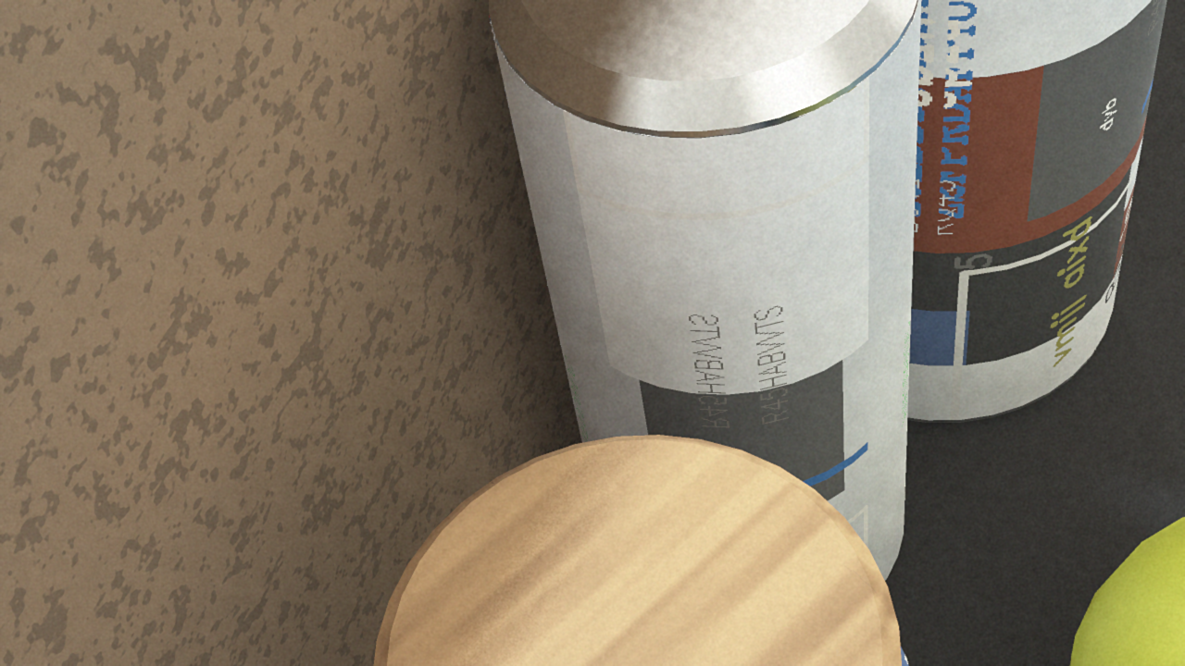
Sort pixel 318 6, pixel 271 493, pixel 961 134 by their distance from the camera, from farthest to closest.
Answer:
pixel 961 134, pixel 271 493, pixel 318 6

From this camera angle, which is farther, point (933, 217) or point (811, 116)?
point (933, 217)

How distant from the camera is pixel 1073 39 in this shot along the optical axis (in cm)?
25.7

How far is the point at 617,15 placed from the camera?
213 millimetres

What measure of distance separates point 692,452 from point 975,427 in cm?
13.7

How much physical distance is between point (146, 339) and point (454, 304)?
71mm

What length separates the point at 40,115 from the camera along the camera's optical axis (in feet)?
0.551

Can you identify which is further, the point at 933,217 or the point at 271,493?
the point at 933,217

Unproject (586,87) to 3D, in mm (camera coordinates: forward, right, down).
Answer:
(209, -1, -28)

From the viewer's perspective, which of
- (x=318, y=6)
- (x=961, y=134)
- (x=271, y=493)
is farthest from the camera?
(x=961, y=134)

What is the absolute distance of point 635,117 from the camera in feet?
0.678

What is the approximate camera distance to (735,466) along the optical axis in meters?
0.205

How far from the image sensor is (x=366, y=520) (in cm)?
25.4

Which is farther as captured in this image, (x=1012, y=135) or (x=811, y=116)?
(x=1012, y=135)

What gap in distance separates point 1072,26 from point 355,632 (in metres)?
0.134

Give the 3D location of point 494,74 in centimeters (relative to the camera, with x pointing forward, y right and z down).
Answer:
(24.9, -1.3, -3.6)

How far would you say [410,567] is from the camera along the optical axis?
0.203m

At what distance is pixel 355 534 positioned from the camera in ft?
0.827

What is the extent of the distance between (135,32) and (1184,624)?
0.520 feet

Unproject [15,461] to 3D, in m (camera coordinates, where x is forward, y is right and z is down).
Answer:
(0.180, -0.057, 0.013)

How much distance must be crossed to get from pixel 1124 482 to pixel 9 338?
212mm

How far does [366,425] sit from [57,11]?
0.301 feet

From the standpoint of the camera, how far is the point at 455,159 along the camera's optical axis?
246 mm
